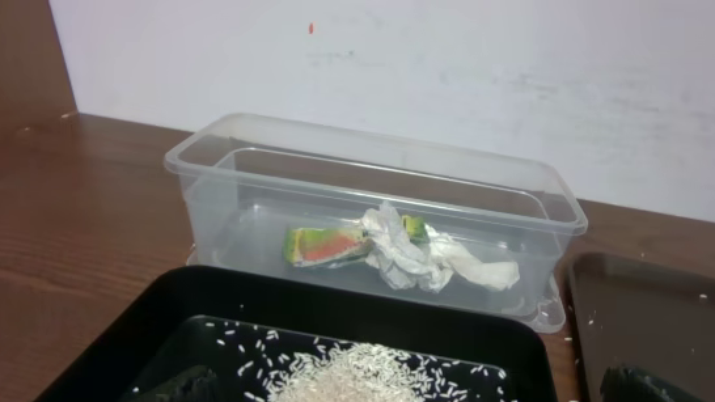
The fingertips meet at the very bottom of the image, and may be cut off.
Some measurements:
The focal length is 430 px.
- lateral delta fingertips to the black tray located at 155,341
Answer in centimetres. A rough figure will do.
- 17 centimetres to the left to line up with the black tray located at 155,341.
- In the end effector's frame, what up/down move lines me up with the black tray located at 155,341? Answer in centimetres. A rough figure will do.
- The up/down move of the end effector in its own frame that lines it up with the black tray located at 155,341 is 12 centimetres down.
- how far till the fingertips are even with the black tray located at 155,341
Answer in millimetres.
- About 155 millimetres.
